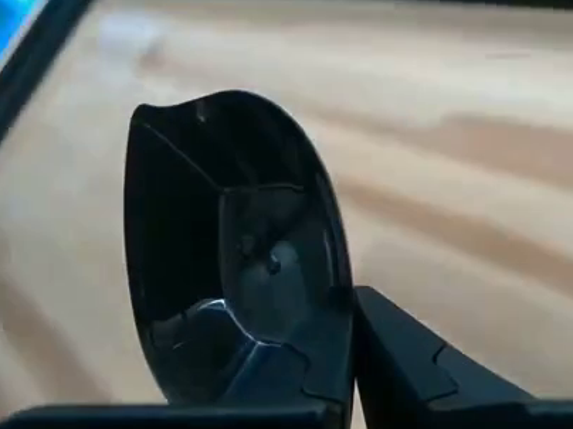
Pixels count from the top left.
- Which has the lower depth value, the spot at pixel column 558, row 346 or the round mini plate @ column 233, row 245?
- the round mini plate @ column 233, row 245
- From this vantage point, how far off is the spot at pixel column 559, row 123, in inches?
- 8.3in
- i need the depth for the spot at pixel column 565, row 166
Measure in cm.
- 20.1cm
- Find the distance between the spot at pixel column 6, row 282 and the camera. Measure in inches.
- 17.3in
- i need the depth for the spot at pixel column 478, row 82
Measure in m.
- 0.243m
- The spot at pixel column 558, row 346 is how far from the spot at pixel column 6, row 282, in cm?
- 45.3cm
